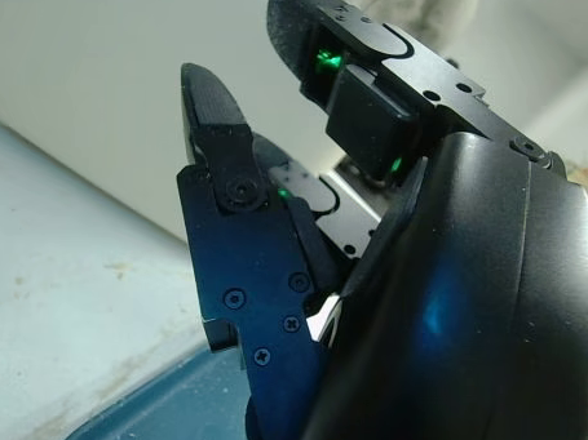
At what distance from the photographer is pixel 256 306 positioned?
0.237 ft

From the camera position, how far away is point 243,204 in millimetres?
81

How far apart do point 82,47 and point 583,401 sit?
0.225m

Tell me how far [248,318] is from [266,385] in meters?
0.012

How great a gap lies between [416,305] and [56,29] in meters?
0.206

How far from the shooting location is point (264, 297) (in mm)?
73

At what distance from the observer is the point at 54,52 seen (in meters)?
0.191

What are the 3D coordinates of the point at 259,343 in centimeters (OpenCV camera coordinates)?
(-0.6, 2.2, 6.9)

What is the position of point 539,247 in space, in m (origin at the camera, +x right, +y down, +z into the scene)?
(0.040, 0.004, 0.060)

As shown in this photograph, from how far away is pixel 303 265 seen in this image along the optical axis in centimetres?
7.7

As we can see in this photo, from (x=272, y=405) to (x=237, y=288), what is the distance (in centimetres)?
2.1

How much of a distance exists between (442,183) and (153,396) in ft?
0.528

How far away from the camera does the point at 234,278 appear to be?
0.075 metres

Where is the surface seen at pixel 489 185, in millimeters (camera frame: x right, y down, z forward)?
(34, -6, 65)

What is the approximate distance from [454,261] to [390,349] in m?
0.016

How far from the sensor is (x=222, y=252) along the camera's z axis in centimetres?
7.7

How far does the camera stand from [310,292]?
7.5 centimetres

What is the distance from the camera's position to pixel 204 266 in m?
0.075
